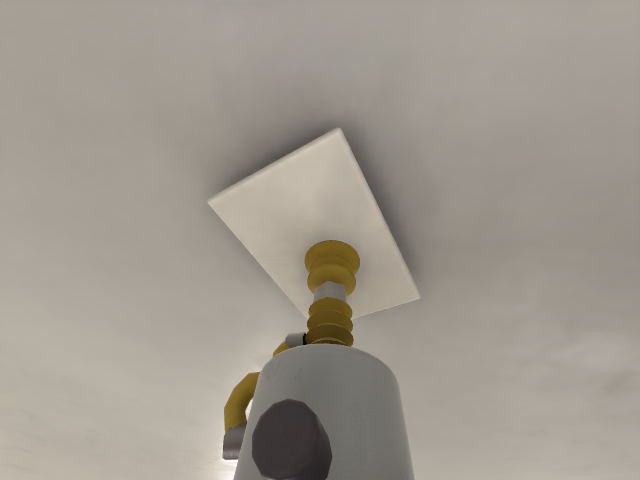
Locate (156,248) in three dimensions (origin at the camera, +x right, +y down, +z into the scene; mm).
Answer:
(-88, 5, 149)

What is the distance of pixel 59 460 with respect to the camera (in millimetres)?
388

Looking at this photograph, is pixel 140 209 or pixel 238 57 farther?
pixel 140 209

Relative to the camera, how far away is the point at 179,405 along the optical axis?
0.261 meters

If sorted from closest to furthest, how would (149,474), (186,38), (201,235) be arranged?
(186,38) < (201,235) < (149,474)

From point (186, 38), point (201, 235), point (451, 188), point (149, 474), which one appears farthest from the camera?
point (149, 474)

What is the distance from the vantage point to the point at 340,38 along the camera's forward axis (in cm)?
9.1

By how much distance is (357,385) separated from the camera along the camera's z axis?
0.061m

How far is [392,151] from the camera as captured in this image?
11.1 centimetres

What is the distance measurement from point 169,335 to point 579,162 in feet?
0.810

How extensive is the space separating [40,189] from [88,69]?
0.069m

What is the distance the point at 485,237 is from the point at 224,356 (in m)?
0.190

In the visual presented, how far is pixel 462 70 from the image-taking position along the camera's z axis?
94mm

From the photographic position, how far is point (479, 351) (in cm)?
18.4

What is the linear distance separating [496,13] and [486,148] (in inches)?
1.68

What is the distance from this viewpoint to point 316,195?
0.345 feet

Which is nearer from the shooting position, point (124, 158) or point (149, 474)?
point (124, 158)

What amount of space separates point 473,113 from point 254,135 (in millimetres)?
84

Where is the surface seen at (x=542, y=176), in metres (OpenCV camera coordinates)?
(0.092, -0.026, 0.114)

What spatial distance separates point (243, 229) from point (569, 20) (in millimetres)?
130

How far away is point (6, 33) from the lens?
96 mm

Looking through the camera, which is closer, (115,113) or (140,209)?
(115,113)

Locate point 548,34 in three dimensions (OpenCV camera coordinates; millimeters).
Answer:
(72, -65, 87)
